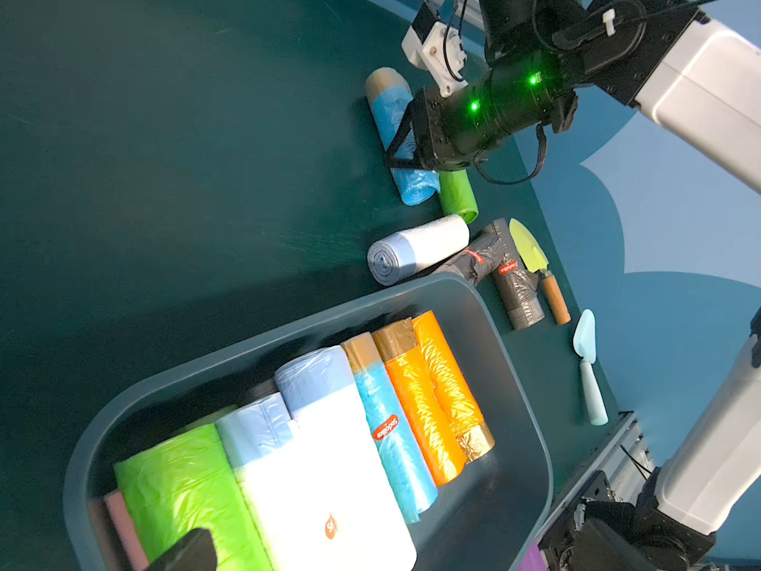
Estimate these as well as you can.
[request] Would a 0.1 metres advance of the TCP along its approach vector fall short of the white roll seen at (411, 250)? (yes/no)
[reply] Yes.
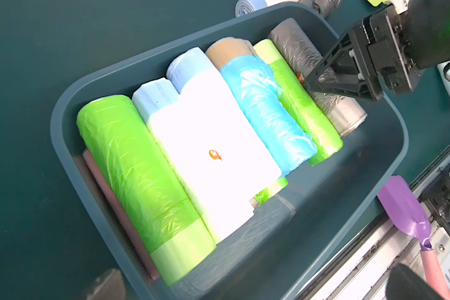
[request] Would a 0.06 metres advance of the TCP along its approach vector fall short of the green roll seen at (134, 165)? (yes/no)
[reply] Yes.
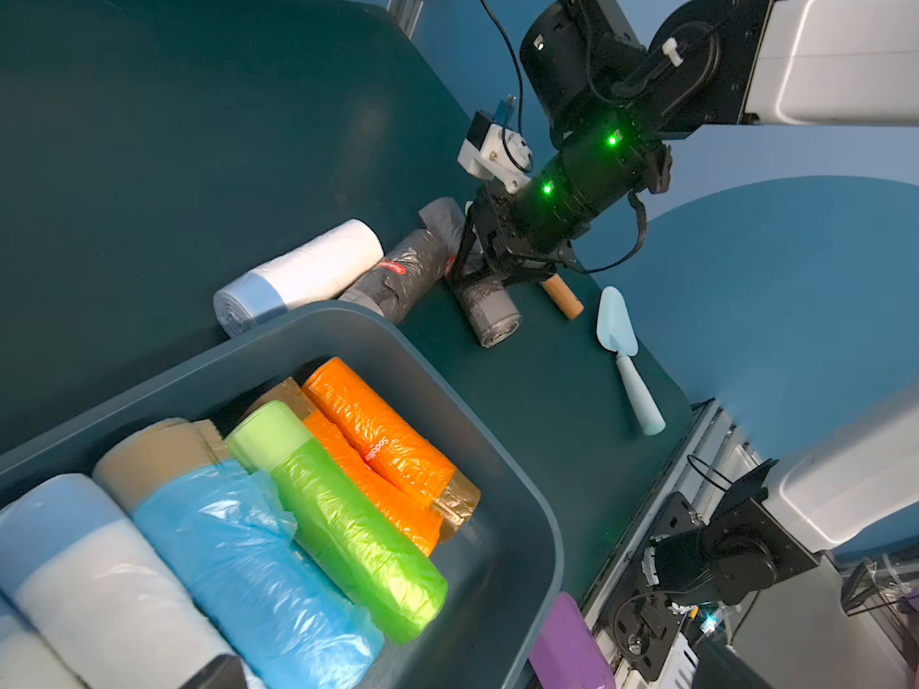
[request] Would a 0.1 metres advance of the TCP along its approach vector fall short of the white roll seen at (309, 274)? (yes/no)
[reply] Yes.
